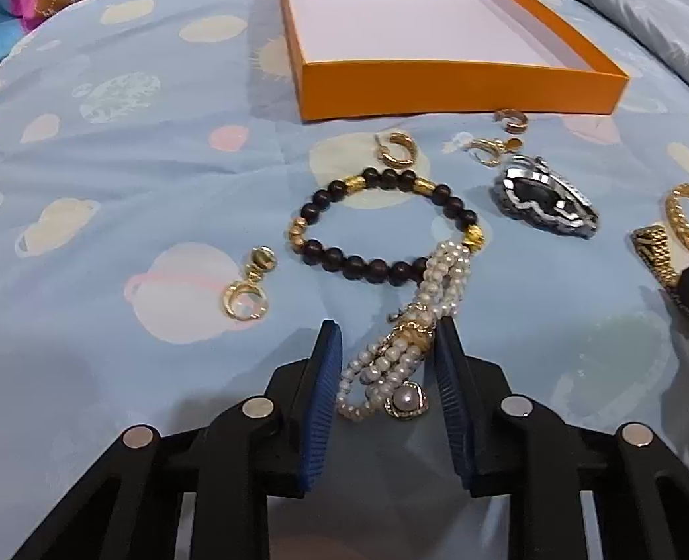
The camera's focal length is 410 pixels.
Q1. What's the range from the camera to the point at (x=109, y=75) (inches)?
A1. 8 in or so.

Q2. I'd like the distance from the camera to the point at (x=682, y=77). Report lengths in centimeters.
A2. I'd estimate 27 cm.

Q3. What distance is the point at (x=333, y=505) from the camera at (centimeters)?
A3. 11 cm.

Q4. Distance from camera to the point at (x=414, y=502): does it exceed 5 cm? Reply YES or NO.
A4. YES

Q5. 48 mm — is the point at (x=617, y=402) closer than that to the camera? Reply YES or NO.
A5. NO

